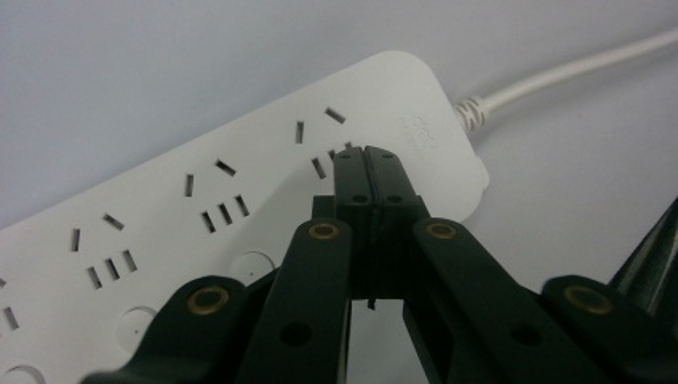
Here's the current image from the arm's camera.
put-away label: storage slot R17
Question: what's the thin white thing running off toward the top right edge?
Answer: it's a power cable.

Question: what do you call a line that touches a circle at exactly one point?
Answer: it's called a tangent.

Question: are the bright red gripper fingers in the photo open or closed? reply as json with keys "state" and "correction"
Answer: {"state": "closed", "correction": "the gripper fingers are black, not bright red"}

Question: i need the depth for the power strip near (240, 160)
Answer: 12.1 cm

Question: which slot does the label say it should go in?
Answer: slot R17

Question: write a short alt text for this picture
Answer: a black robot gripper held over a white power strip on a pale surface.

